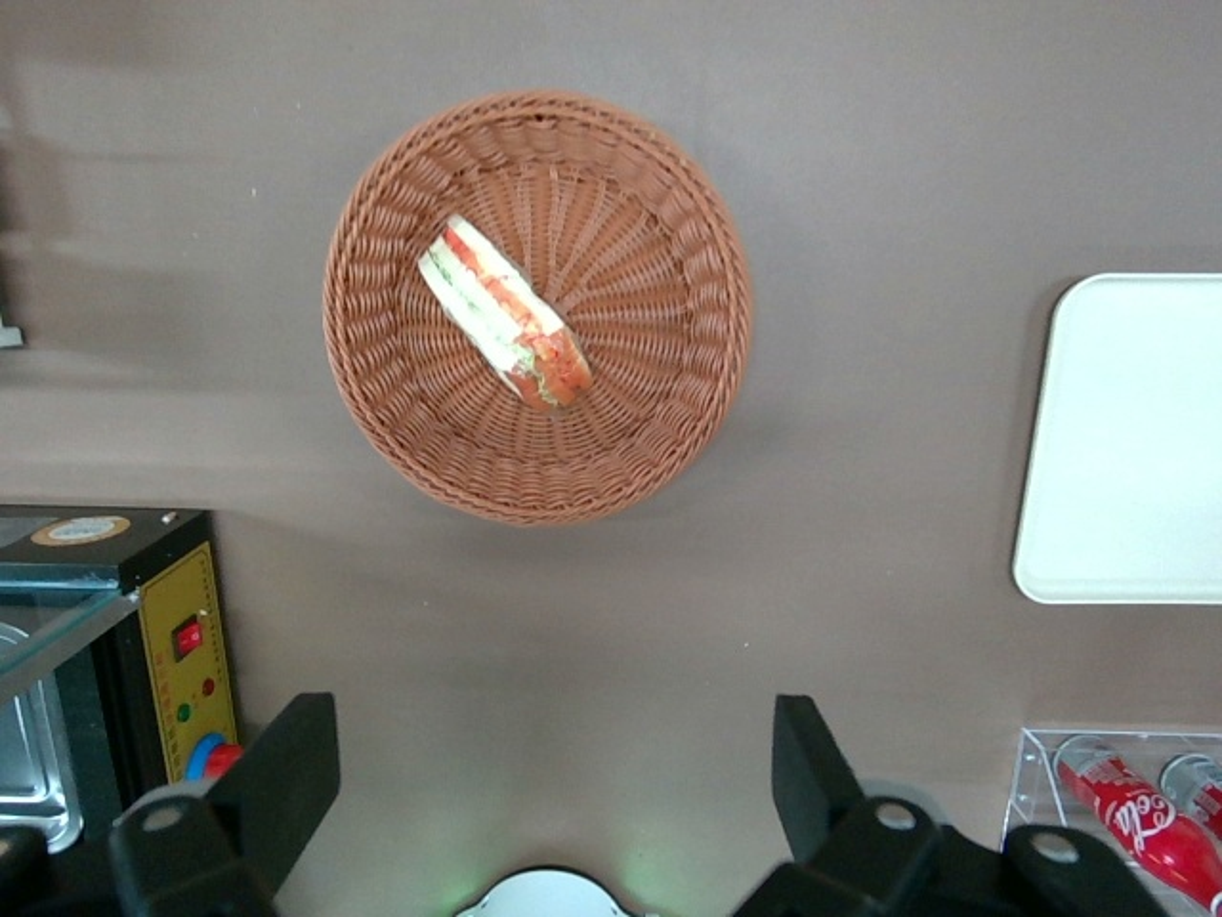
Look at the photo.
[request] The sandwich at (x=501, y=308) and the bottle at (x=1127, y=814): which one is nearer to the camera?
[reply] the sandwich
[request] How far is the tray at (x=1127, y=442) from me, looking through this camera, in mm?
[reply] 580 mm
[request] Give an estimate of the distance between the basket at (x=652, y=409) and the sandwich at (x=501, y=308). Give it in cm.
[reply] 15 cm
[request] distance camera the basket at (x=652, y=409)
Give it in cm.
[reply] 56 cm
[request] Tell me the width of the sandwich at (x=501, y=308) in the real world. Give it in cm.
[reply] 5 cm
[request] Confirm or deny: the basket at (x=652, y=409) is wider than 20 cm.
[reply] yes
